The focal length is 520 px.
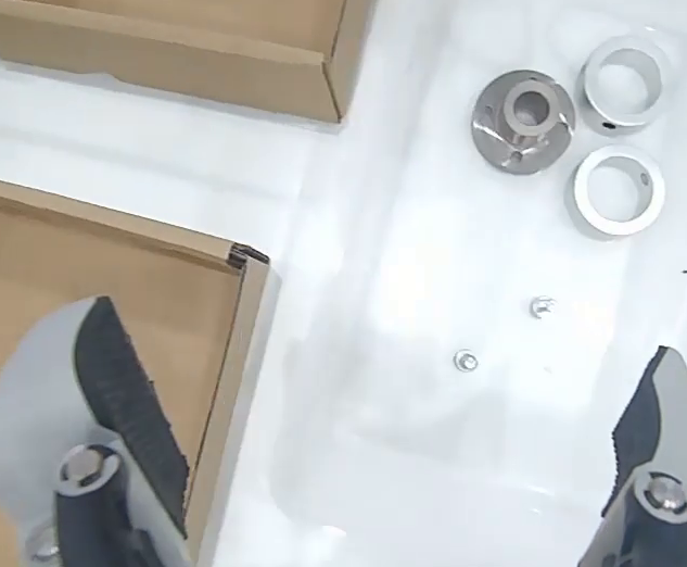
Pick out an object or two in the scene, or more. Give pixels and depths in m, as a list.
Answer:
- metal flange hub [524,118]: 0.280 m

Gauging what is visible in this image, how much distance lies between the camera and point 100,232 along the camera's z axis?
308 millimetres

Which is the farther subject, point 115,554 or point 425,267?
point 425,267

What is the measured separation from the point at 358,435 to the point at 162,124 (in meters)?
0.212

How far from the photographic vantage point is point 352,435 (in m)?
0.290

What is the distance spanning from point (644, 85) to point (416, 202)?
14.2 cm

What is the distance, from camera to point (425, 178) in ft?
0.972

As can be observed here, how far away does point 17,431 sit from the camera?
0.294ft

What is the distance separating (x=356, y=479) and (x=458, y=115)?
8.44 inches

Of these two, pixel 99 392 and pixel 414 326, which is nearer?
pixel 99 392

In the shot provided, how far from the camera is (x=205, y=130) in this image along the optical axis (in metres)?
0.310

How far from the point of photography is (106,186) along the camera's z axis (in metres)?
0.315

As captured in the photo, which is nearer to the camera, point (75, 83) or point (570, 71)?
point (570, 71)

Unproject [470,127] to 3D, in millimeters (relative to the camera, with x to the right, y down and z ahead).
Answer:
(72, -88, 296)

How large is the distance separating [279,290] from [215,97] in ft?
0.376

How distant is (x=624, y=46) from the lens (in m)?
0.277

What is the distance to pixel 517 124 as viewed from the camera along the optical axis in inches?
10.67

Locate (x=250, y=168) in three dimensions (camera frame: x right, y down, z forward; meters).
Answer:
(-0.053, -0.065, 0.306)
